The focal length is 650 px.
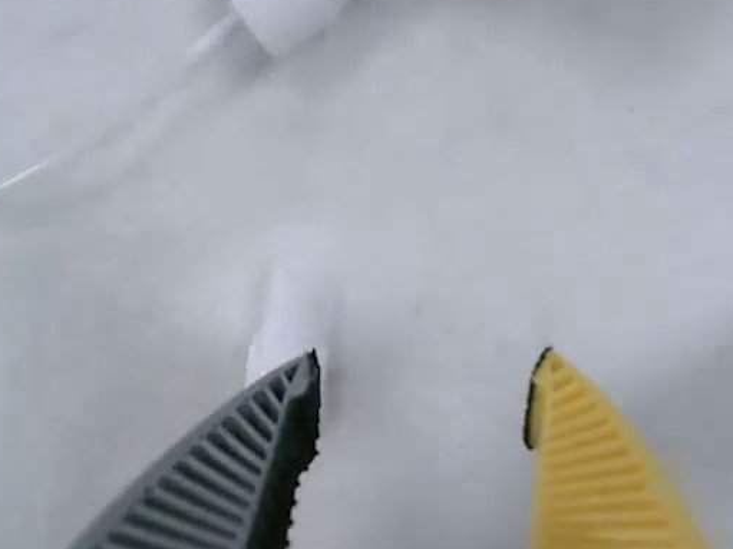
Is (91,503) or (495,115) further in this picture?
(91,503)

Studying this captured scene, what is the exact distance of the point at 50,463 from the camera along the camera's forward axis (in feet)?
0.703

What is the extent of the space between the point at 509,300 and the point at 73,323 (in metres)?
0.129

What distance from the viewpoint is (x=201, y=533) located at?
0.088m

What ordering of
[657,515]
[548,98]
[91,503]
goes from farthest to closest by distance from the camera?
[91,503]
[548,98]
[657,515]

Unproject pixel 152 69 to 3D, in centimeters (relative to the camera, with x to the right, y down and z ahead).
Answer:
(-5.5, -5.3, 16.8)

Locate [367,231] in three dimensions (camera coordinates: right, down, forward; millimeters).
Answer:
(0, -12, 176)

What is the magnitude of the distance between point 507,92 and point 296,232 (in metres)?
0.066

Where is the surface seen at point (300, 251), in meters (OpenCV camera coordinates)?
(-0.018, -0.006, 0.180)

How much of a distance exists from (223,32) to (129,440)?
5.06 inches

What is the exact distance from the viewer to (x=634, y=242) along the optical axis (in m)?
0.170

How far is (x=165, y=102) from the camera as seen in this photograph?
171mm

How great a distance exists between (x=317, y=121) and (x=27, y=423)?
137 mm

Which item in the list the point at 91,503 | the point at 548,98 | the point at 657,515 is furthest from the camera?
the point at 91,503

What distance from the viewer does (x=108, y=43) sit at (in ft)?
0.549

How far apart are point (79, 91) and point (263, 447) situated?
0.386ft

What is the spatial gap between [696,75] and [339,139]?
0.088 metres

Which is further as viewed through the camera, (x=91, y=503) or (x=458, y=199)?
(x=91, y=503)

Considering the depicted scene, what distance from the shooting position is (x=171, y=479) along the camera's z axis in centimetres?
9.5

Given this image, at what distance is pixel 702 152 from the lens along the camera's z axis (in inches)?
6.34

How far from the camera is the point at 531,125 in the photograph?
163mm

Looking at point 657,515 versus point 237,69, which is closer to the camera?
point 657,515

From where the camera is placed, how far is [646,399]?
18.5 centimetres
